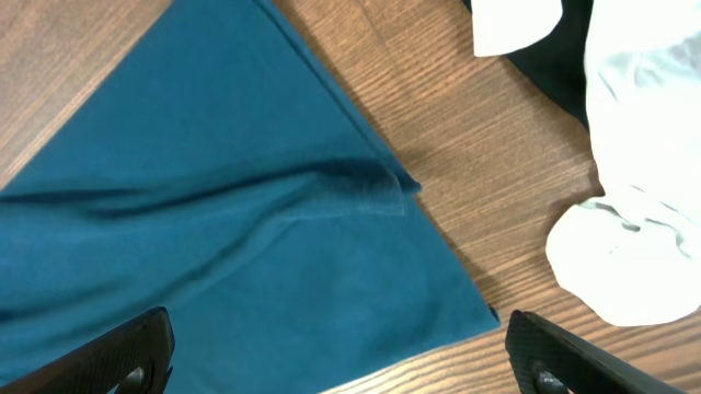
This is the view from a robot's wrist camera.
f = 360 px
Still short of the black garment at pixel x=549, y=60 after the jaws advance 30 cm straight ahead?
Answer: No.
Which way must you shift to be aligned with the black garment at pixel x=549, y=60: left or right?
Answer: Right.
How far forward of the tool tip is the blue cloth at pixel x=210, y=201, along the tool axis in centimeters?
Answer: 17.3 cm.
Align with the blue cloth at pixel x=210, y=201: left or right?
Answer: Left.
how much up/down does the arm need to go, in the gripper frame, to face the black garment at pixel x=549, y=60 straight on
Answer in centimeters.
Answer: Up 5.8 cm.
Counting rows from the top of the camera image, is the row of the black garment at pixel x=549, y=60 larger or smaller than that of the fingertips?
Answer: Smaller.
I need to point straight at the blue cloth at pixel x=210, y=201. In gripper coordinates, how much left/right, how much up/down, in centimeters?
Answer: Left 10.5 cm, down 4.6 cm.
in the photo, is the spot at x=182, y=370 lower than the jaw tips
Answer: Yes.
